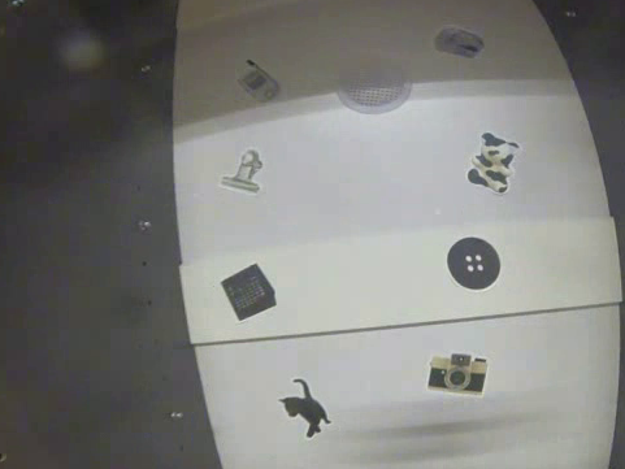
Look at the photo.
### Measure the surface at (252, 170) to the surface at (484, 90), straight line. In metres, please. Leave out the unit.
0.199

### From where this photo was taken, how far away is the surface at (439, 247)? In metres, please. Leave out the unit.
0.297

### Okay, the surface at (484, 90) versus the surface at (89, 272): which one's closer to the camera?
surface at (89, 272)

### Depth estimate for the surface at (415, 114), please. In metres, please. Leave out the unit.
0.319

### Estimate the real-world distance between the surface at (616, 360) and the surface at (360, 122). In metres, please. Leave out the unit.
0.290

### Say the depth of the surface at (360, 122). In metres, please. Leave out the unit.
0.326

### please estimate depth for the surface at (252, 170)
In metres, please. Leave out the unit.
0.337

### the depth at the surface at (616, 360)? In metres, please. Leave out the unit.
0.251

